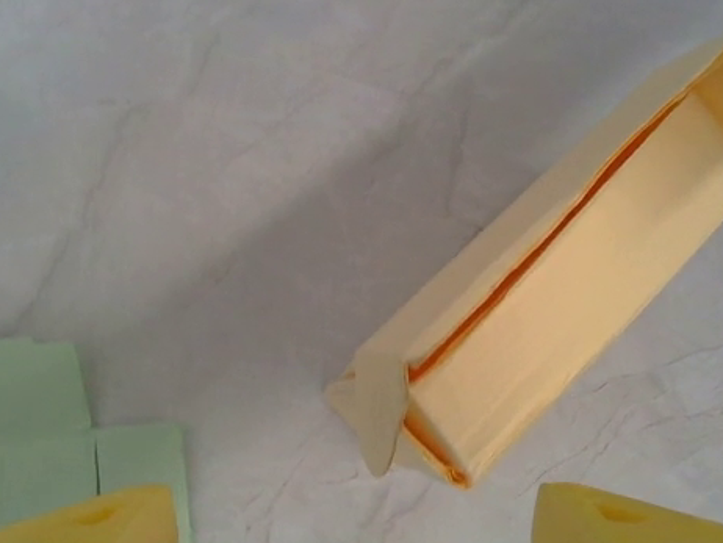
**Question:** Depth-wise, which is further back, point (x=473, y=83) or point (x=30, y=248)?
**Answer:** Point (x=473, y=83)

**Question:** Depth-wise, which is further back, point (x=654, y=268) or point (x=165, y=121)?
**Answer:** Point (x=165, y=121)

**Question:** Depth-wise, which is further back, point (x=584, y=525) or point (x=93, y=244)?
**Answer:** Point (x=93, y=244)

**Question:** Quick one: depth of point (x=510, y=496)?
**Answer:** Approximately 261 mm

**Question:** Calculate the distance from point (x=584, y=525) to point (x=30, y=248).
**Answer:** Approximately 283 mm

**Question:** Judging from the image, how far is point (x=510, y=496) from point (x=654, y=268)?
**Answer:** Approximately 123 mm

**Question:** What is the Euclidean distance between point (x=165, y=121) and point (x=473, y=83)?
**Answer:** Approximately 163 mm

